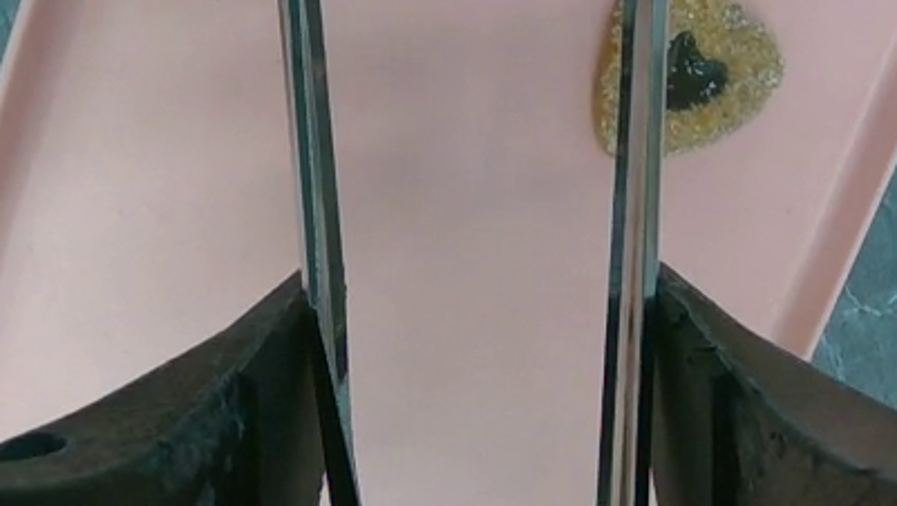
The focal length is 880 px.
**in the image, relative to the star cookie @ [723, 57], is the pink tray @ [126, 209] left or right?**
Left.

**Would the fingertips end up beyond the star cookie if the gripper moved forward exactly 4.9in?**
Yes.

**If the star cookie is your reference, is the pink tray @ [126, 209] up or down in this image?**
Down.

